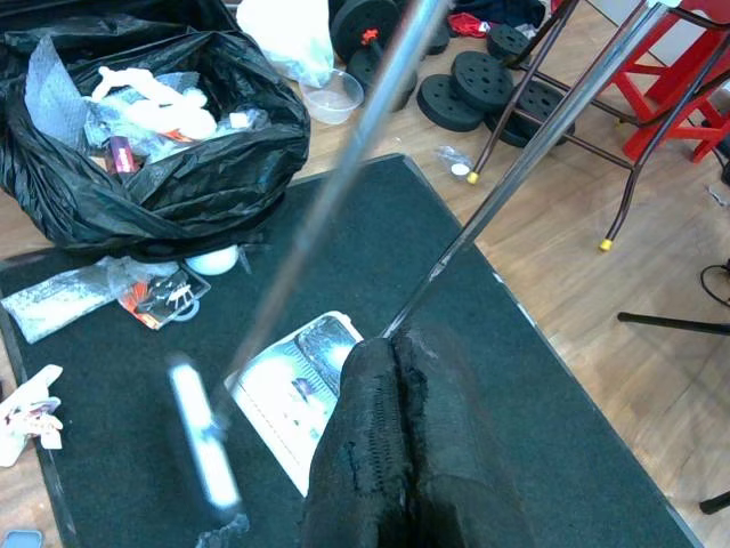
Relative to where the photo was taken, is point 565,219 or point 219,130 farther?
point 565,219

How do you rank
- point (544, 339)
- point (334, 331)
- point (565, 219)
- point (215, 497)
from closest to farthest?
1. point (215, 497)
2. point (334, 331)
3. point (544, 339)
4. point (565, 219)

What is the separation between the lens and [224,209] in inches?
31.86

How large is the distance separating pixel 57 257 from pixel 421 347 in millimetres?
909

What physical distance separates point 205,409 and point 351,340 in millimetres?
261

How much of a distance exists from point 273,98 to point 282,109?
0.028m

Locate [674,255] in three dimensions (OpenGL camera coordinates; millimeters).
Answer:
(847, 40, -1292)

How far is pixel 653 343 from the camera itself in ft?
3.616

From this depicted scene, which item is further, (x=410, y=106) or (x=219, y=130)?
(x=410, y=106)

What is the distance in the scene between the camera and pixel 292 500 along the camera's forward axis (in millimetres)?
711

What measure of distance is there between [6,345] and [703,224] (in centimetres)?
173.8

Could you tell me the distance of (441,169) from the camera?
1213 mm

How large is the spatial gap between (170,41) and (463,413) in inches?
37.28

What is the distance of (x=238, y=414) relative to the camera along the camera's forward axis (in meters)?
0.753

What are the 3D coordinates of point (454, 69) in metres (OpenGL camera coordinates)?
(0.243, 0.589, -1.359)

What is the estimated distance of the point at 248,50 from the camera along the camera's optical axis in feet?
2.773

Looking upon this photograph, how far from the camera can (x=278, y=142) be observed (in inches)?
32.40

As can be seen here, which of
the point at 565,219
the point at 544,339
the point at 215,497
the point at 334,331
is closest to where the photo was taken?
the point at 215,497

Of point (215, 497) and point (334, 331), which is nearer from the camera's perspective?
point (215, 497)

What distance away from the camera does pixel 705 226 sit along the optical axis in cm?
140.3

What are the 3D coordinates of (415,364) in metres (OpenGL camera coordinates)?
(0.007, -0.016, -0.076)

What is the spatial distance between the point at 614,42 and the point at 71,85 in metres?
0.787

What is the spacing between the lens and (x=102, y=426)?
27.15 inches
